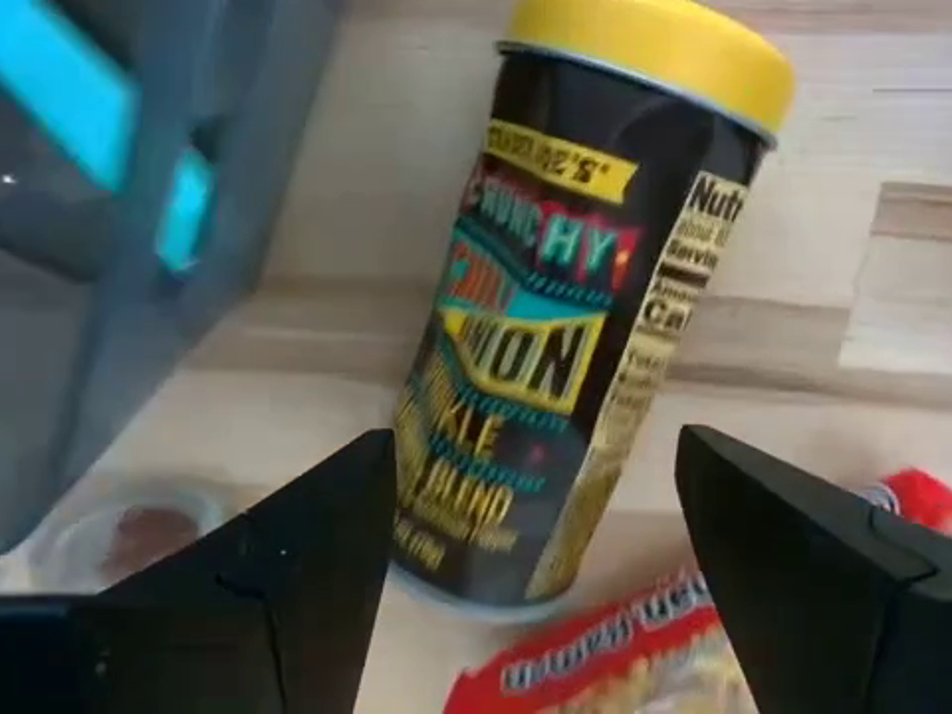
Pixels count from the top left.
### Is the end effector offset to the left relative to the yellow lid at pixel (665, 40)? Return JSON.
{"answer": true}

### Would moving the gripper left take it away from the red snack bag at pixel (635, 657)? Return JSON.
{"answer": true}

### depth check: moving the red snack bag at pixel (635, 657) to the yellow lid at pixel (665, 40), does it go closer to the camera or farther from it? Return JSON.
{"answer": "closer"}

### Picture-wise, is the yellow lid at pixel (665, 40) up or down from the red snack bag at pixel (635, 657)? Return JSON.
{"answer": "up"}

